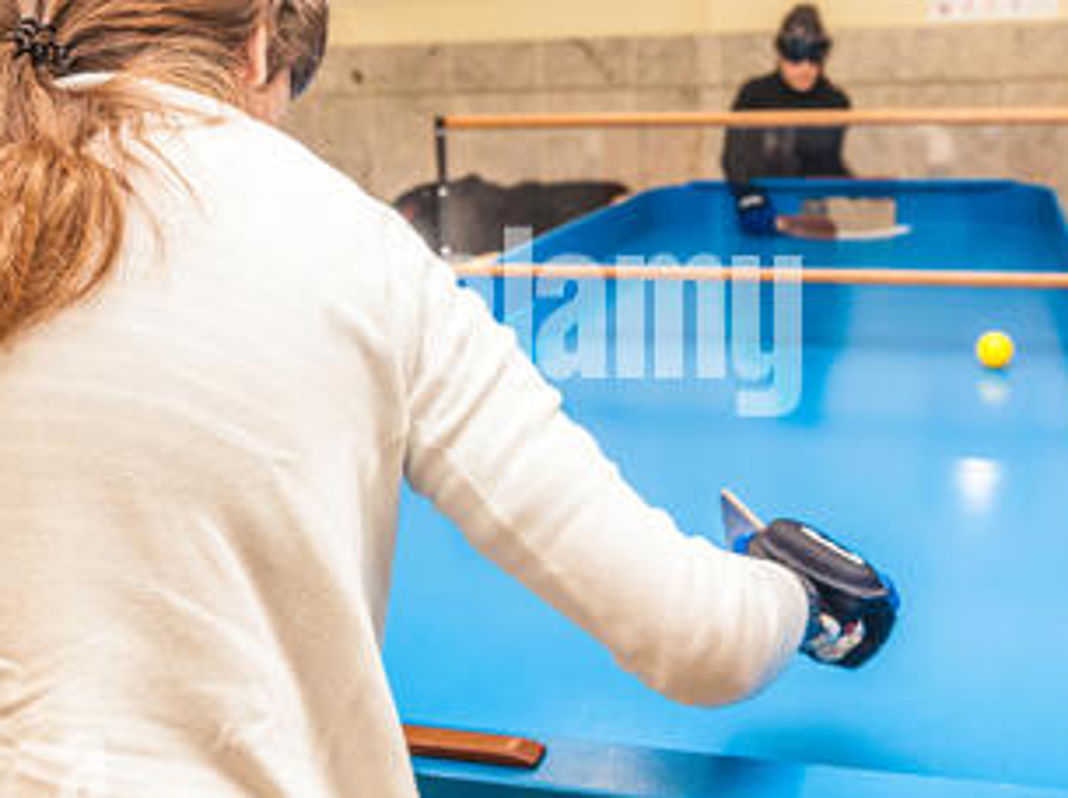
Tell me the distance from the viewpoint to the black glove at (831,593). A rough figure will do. I'd say 167 cm.
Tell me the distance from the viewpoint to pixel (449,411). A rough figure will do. I'd say 139 cm.
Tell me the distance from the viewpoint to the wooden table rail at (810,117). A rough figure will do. I'd say 361 cm.
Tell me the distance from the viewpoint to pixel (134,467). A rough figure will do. I'd say 132 cm.
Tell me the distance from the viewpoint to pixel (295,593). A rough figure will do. I'd say 136 cm.
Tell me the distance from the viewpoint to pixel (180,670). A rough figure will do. I'd say 133 cm.
